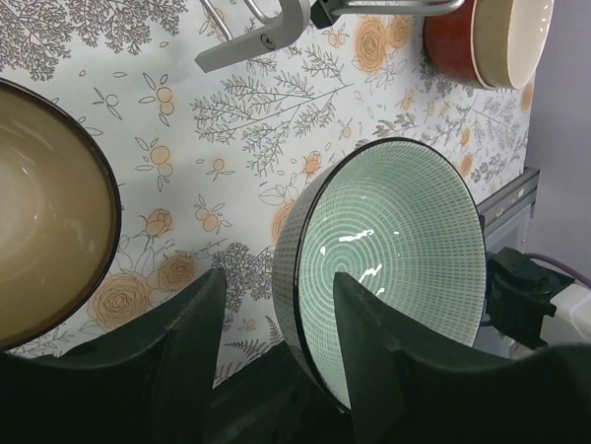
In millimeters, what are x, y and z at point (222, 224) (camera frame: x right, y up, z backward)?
(-54, -2, -284)

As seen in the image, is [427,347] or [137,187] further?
[137,187]

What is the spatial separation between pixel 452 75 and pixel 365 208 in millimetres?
256

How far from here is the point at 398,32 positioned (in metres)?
0.360

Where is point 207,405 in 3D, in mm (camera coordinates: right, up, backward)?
(-27, -55, -114)

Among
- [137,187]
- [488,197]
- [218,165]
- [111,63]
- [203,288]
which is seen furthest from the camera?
[488,197]

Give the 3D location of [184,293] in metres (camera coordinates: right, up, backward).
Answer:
(-0.033, -0.021, -0.112)

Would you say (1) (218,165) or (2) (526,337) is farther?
(2) (526,337)

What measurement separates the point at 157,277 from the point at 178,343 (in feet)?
0.627

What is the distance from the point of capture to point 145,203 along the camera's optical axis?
24.3 cm

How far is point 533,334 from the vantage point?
41.4 cm

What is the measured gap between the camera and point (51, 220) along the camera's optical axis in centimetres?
19.1

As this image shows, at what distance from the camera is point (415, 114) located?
408 mm

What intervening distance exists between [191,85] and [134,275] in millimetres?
128

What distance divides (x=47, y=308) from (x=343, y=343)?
5.24 inches

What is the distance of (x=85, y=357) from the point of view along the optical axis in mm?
64

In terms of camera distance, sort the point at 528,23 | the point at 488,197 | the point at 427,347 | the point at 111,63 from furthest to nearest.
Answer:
the point at 488,197, the point at 528,23, the point at 111,63, the point at 427,347

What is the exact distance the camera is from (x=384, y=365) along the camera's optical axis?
75 mm

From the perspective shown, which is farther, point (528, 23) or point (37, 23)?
point (528, 23)

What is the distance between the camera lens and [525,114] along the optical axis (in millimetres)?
595

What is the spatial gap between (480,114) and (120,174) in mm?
449

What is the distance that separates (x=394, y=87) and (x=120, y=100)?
10.17 inches

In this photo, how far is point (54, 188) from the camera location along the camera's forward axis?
183 mm
